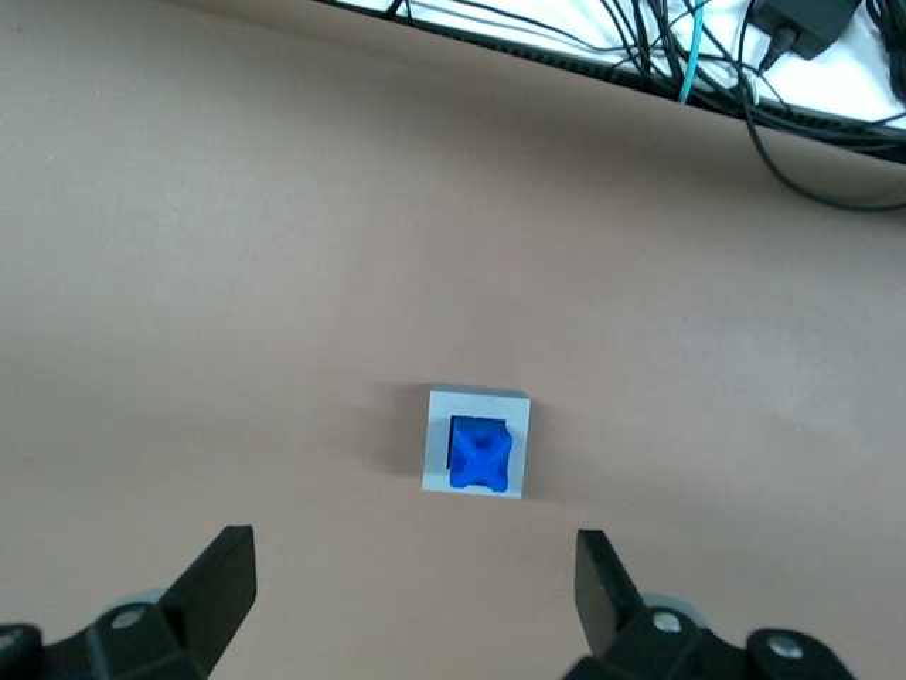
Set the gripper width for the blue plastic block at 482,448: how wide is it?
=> roughly 5 centimeters
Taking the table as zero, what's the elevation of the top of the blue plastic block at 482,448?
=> roughly 13 centimeters
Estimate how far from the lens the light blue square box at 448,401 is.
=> roughly 49 centimeters
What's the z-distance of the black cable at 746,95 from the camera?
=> roughly 56 centimeters
